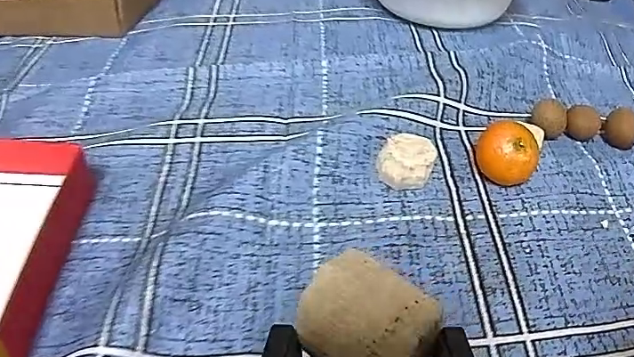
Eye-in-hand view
(1) If the image were flipped horizontally, which would be further left, the orange at <508, 154> or the beige cylindrical chunk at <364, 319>?
Solution: The orange.
(2) For the orange at <508, 154> and the beige cylindrical chunk to be equally far from the camera by moving only the beige cylindrical chunk, should the beige cylindrical chunk go away from the camera or toward the camera?
Solution: Away from the camera.
(3) Moving the center of a region of interest from the beige cylindrical chunk over to the orange at <508, 154>, is the horizontal move to the right or left?
Solution: Right.
